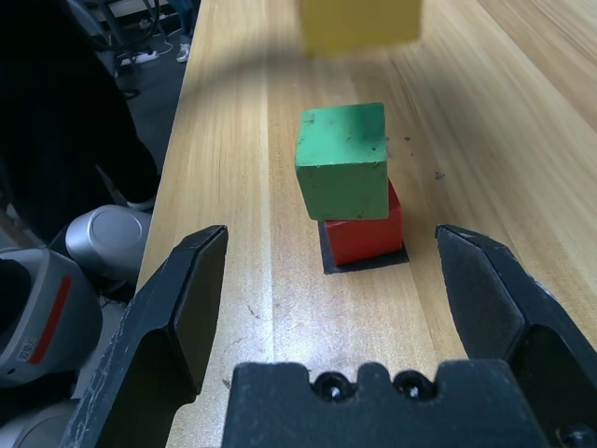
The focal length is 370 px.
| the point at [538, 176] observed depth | 9.0 inches. |
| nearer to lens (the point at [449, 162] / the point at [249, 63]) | The point at [449, 162]. |
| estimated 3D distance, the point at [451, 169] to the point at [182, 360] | 8.7 inches. |
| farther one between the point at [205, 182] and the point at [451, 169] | The point at [205, 182]. |
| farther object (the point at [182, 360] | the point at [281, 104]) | The point at [281, 104]. |
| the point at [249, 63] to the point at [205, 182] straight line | 6.8 inches. |
